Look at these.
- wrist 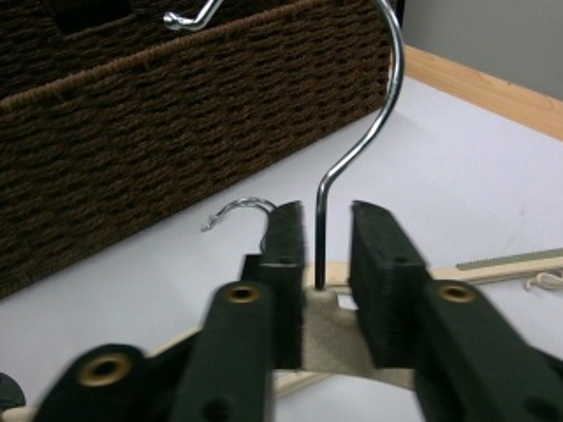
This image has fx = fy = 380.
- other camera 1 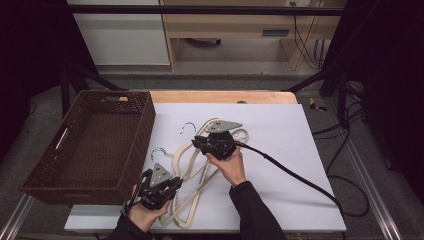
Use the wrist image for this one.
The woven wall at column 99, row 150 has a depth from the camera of 24.5 cm.
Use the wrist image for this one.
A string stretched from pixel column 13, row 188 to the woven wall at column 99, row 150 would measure 5.3 cm.
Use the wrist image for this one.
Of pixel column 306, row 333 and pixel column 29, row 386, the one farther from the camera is pixel column 29, row 386.
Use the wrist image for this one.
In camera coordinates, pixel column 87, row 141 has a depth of 23.8 cm.
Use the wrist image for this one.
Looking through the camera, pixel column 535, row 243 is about 24.5 cm away.
